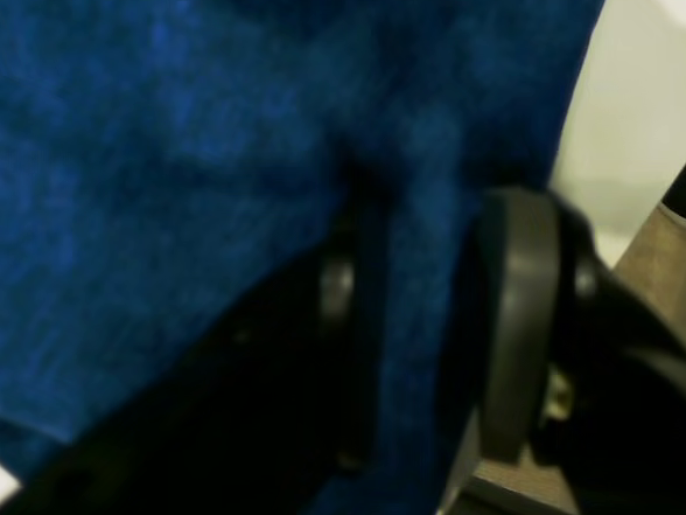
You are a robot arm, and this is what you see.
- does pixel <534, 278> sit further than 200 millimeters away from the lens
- No.
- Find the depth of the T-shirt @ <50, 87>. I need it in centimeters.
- Approximately 12.9 centimeters.
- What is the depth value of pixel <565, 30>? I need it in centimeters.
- Approximately 14.6 centimeters.
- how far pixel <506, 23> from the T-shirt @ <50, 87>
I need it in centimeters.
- Approximately 9.5 centimeters.
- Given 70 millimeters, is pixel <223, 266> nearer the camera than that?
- No.
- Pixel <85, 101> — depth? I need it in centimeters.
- Approximately 12.9 centimeters.
